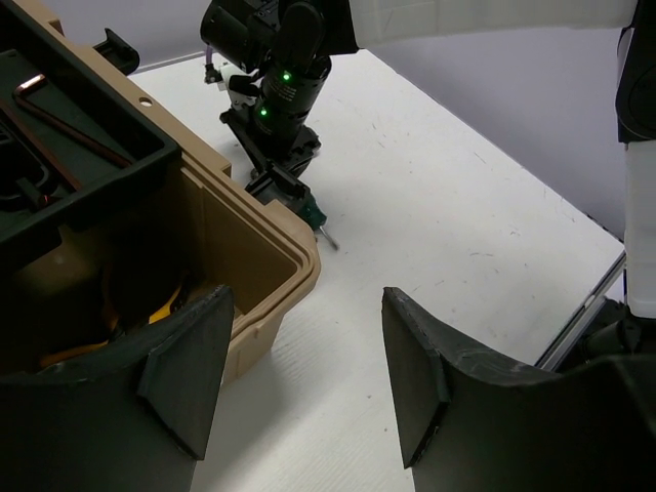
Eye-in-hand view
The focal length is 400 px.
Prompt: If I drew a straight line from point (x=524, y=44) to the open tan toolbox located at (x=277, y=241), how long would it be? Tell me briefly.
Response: The distance is about 23.6 inches.

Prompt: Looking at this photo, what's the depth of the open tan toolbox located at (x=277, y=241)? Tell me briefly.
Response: Around 11.8 inches.

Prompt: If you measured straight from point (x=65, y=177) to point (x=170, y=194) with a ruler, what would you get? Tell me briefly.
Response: Around 3.3 inches.

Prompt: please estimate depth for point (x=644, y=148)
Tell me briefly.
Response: The depth is 10.9 inches.

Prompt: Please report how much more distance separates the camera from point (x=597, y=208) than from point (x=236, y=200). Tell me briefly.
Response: by 14.4 inches

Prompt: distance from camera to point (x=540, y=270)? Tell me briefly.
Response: 22.0 inches, roughly.

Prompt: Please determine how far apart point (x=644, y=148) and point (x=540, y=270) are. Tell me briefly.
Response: Around 12.2 inches, point to point.

